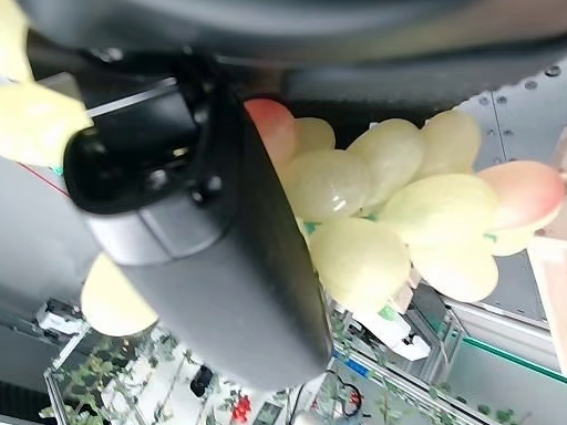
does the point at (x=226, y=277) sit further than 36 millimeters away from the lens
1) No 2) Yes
2

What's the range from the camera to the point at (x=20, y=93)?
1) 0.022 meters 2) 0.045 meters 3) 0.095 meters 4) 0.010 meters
3

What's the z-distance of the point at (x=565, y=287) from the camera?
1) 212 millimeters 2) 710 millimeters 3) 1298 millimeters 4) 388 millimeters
4

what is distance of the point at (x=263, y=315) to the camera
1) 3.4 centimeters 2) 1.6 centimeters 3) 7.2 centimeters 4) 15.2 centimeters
3

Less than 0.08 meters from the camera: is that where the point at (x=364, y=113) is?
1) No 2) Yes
1

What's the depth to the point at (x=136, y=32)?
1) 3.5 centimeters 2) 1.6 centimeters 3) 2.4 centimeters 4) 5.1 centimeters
4

